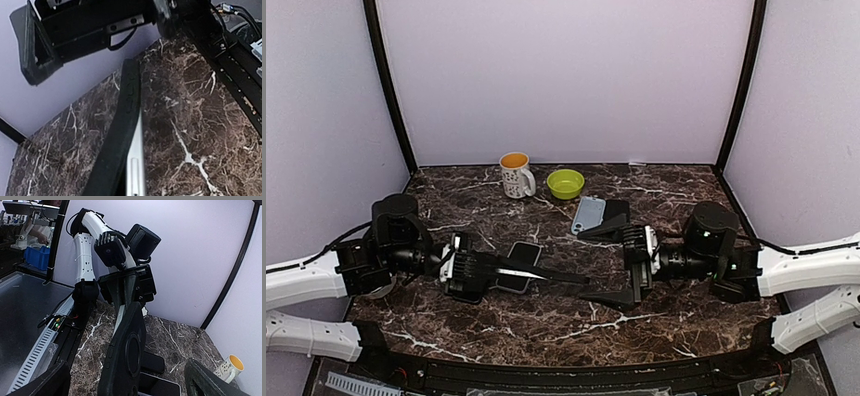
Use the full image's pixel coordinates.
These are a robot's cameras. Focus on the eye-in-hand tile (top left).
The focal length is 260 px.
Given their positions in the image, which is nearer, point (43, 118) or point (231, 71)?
point (231, 71)

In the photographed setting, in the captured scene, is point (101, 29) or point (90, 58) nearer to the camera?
point (101, 29)

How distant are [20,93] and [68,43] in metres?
0.724

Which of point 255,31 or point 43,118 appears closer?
point 255,31

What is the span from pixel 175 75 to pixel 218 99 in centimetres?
14.6

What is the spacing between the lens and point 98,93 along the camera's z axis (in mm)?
737

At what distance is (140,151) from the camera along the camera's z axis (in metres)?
0.106

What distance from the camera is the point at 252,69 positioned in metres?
0.419

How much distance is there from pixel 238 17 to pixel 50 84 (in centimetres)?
62.9

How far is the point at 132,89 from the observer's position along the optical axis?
14.2 centimetres

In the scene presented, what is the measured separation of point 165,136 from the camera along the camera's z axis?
1.503ft

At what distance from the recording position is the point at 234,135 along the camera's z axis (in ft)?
1.195

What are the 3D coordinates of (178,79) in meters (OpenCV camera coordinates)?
(0.101, -0.040, 0.540)

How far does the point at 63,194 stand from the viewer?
0.530 m

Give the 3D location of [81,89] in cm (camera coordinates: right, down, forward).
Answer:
(-17.0, -3.1, 88.3)

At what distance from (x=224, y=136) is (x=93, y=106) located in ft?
1.345

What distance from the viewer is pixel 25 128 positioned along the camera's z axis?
96.2 centimetres
